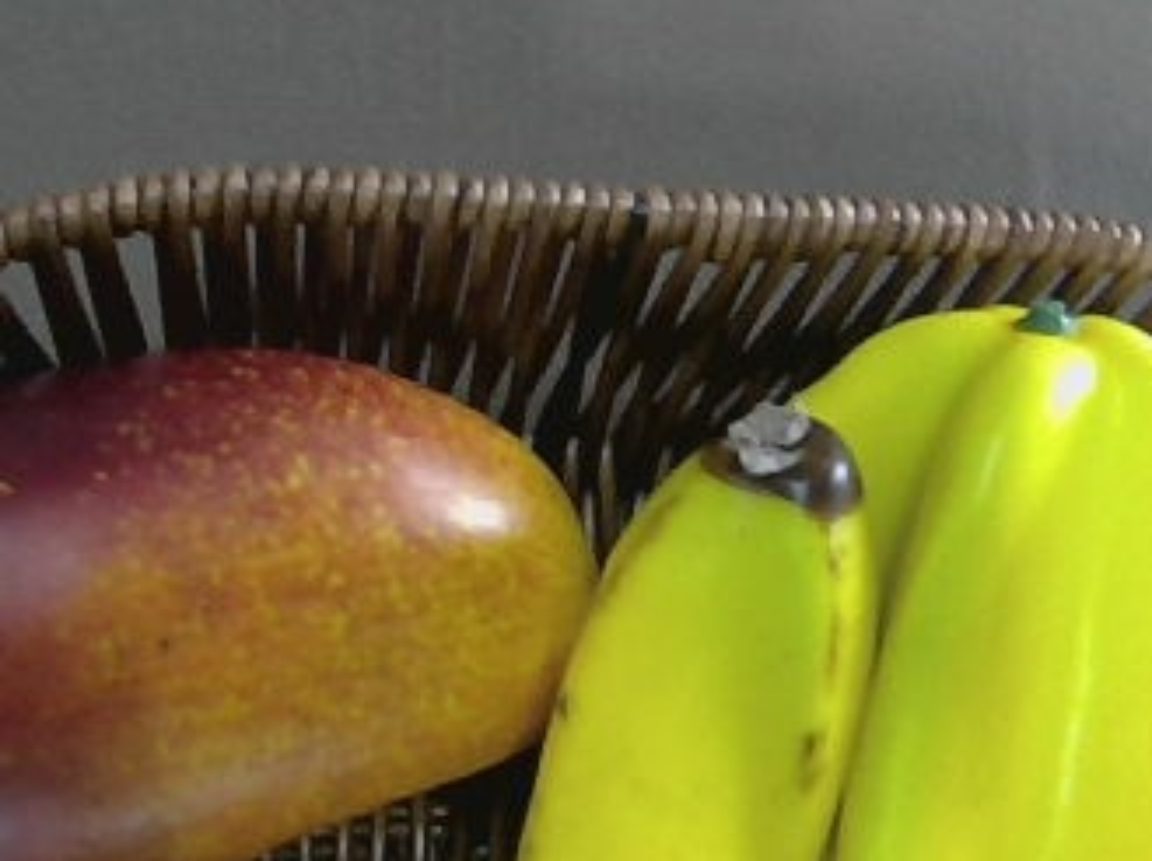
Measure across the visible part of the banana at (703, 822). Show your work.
True size ≈ 3.3 cm
Endpoints: (533, 800), (825, 839)
Size in pixels = sqrt((825 - 533)^2 + (839 - 800)^2) = 295 px
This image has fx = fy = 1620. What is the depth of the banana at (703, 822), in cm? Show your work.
Depth = focal length * true size / size in pixels = 1620 * 3.3 / 295 = 18.1 cm
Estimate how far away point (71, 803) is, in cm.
17.1
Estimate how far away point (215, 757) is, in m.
0.17
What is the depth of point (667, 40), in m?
0.25
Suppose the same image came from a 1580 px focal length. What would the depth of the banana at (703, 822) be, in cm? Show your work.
Depth = focal length * true size / size in pixels = 1580 * 3.3 / 295 = 17.7 cm
